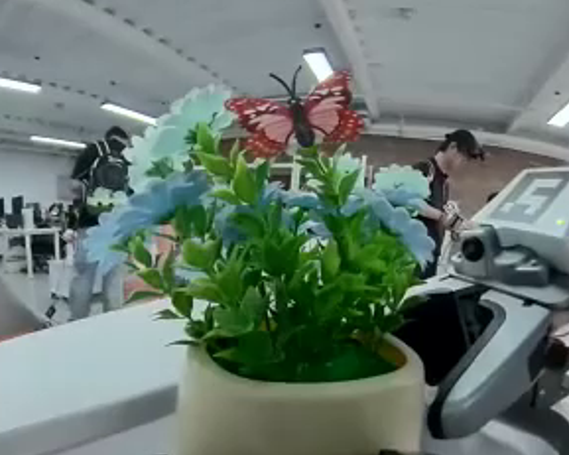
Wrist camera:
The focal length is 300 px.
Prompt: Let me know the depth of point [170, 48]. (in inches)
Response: 122.0 inches

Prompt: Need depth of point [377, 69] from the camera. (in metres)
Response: 3.402 metres

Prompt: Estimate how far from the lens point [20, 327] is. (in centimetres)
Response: 66.2 centimetres

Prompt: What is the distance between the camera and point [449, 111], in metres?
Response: 4.050 metres

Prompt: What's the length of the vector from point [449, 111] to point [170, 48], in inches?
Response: 143.1 inches

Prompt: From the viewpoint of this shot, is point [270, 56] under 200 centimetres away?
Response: no

